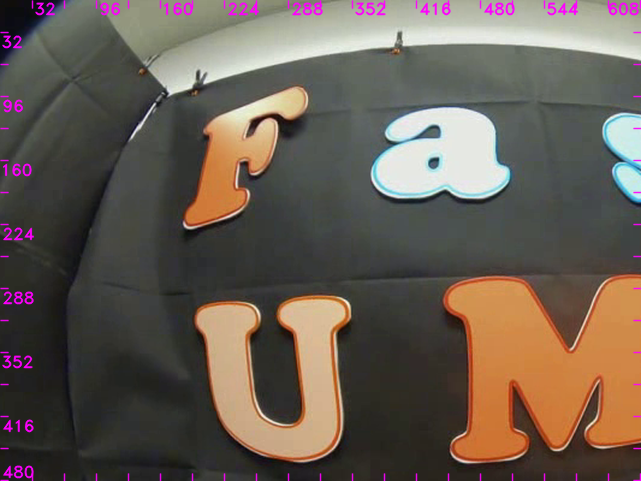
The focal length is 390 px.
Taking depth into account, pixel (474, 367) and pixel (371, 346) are 16.2 centimetres apart.
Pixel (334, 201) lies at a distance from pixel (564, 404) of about 54.2 centimetres.
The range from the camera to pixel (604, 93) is 63.1 centimetres.
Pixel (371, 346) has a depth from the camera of 56.4 centimetres.
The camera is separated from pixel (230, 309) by 68.7 centimetres.
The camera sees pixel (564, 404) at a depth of 42.0 centimetres.
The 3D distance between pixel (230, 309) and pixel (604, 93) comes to 91.4 centimetres.
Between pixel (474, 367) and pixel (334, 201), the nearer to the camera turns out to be pixel (474, 367).
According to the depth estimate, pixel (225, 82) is 101.2 centimetres from the camera.
